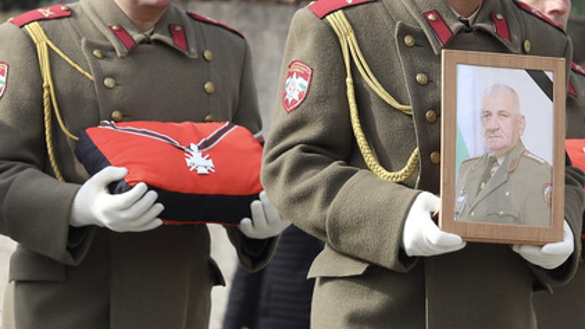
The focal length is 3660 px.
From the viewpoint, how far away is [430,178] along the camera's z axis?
1014cm

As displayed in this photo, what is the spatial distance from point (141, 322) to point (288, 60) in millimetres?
1305

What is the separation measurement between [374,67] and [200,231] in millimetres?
1707

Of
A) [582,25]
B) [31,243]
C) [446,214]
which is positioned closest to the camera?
[446,214]

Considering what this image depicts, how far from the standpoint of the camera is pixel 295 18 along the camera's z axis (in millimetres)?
10652

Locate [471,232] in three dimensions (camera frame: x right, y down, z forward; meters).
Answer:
(0.46, 0.18, 9.50)

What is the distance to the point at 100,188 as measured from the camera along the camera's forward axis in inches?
427

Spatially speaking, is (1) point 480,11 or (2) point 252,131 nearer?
(1) point 480,11

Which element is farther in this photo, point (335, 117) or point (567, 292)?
point (567, 292)

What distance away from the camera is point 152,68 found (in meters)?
11.8

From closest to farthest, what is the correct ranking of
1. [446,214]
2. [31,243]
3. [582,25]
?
[446,214] < [31,243] < [582,25]

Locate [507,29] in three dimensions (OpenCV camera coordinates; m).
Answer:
(0.62, -0.39, 10.56)

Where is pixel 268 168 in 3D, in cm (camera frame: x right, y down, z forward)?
(-7, 1, 1045)

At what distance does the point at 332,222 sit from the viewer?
32.8 feet

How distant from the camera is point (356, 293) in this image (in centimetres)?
1019

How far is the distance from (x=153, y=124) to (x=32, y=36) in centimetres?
76

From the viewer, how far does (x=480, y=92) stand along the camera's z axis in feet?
31.7

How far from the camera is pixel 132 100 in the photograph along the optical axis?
11727 millimetres

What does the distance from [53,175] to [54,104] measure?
24 cm

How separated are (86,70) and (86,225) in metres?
0.69

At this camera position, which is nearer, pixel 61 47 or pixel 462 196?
pixel 462 196

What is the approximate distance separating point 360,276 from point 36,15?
2316 millimetres

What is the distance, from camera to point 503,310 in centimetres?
1006
